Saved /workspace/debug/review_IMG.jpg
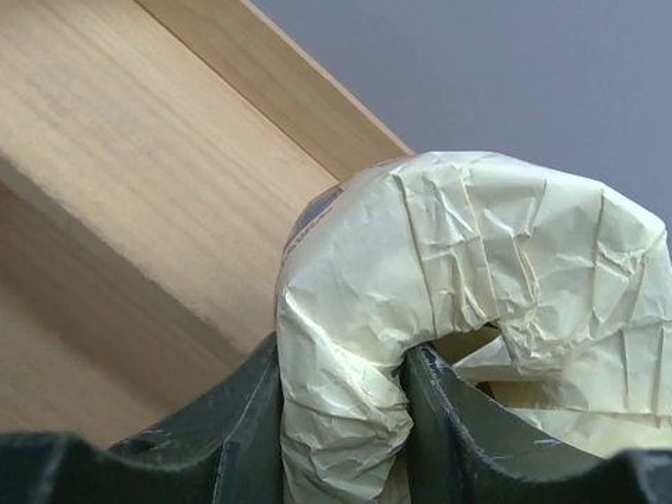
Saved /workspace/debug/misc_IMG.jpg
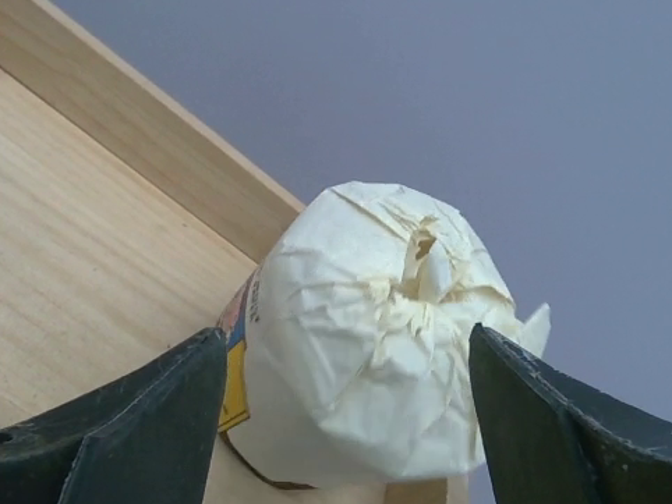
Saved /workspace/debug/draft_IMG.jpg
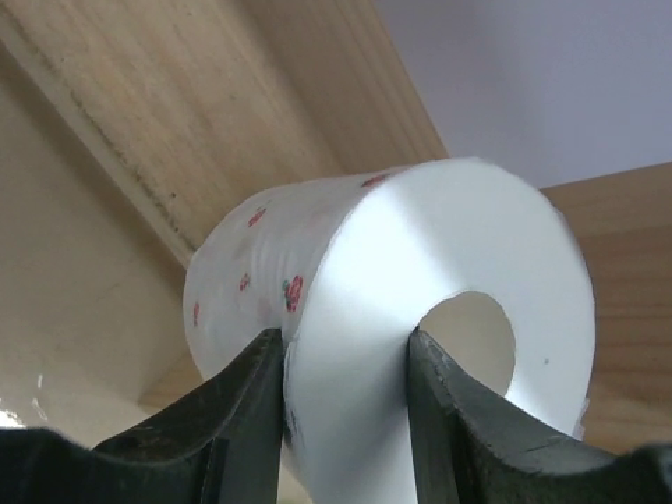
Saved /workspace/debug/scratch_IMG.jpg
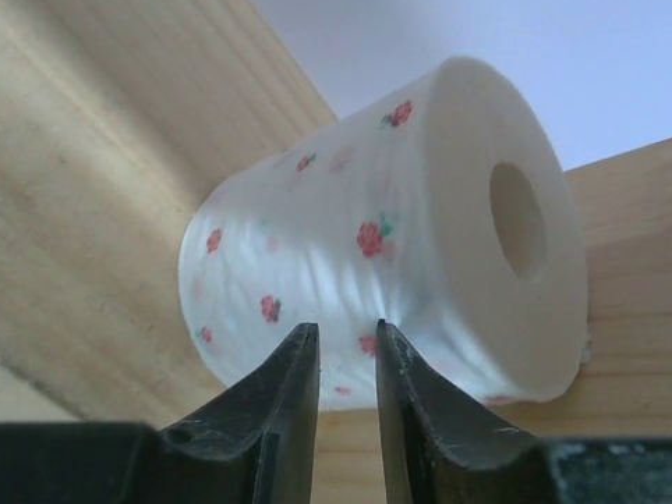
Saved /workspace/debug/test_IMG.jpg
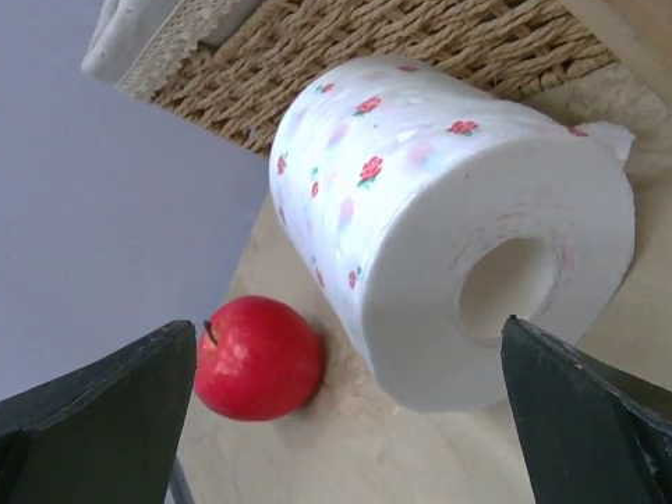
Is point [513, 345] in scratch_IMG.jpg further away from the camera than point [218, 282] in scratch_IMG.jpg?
No
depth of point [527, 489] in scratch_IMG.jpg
3.2 centimetres
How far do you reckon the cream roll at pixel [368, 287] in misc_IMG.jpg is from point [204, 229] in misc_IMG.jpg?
18.7 centimetres
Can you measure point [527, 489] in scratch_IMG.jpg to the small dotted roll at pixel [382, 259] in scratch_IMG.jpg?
11.4 centimetres
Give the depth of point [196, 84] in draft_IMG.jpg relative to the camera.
23.6 centimetres
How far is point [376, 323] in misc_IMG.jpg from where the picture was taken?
20.8 centimetres
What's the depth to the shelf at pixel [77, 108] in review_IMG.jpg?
28.3 centimetres
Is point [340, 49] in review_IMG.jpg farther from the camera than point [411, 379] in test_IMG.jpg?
Yes
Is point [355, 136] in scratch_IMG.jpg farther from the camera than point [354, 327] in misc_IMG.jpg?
No
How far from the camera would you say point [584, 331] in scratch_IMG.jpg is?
18.9 centimetres
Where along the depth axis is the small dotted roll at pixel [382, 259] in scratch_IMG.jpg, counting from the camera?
14.5 centimetres
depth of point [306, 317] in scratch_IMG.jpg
16.6 centimetres
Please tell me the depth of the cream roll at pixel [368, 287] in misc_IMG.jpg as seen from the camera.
21.1 centimetres
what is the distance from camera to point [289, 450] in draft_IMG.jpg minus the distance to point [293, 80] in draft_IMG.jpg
-14.5 centimetres
